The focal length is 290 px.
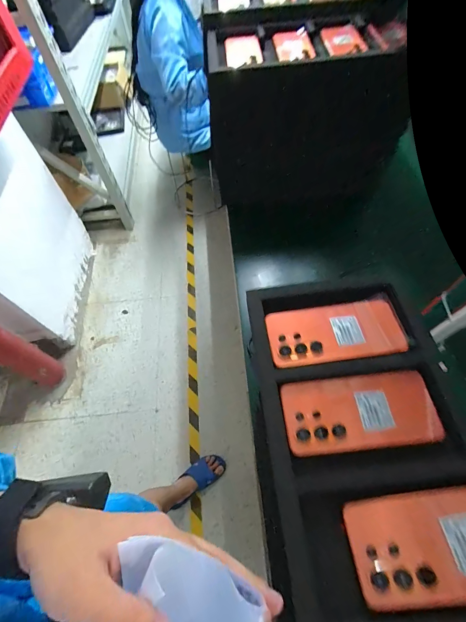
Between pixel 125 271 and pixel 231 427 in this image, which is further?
pixel 125 271

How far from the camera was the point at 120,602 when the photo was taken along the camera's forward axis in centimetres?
17.3

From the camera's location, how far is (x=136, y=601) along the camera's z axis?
0.176 m

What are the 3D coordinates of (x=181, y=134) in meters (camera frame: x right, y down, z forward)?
(-0.255, -0.871, 1.450)

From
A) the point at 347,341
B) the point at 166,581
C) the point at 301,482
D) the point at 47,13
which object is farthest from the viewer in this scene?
the point at 47,13

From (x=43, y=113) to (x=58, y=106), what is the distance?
105.1 centimetres

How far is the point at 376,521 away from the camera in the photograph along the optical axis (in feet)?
0.955

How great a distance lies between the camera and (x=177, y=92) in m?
1.173

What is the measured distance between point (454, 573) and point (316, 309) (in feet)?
0.947

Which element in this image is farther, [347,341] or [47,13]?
[47,13]

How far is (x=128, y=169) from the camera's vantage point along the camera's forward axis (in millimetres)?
2429

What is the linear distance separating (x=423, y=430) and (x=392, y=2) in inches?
33.44

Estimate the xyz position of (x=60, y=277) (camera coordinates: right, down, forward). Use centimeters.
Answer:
(-89.1, -17.5, 152.3)

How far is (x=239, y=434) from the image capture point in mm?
1341

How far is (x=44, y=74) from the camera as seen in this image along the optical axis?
1.403 metres

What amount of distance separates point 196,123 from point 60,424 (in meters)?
1.494

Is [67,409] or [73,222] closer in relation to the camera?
[67,409]

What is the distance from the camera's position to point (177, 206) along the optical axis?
7.053 feet

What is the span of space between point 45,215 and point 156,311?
2.391 feet

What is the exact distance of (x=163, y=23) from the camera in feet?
3.397

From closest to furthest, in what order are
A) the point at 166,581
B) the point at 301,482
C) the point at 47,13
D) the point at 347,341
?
the point at 166,581 → the point at 301,482 → the point at 347,341 → the point at 47,13

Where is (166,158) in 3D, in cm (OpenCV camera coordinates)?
(-38.8, -88.4, 170.6)

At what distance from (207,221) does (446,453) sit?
1835 millimetres
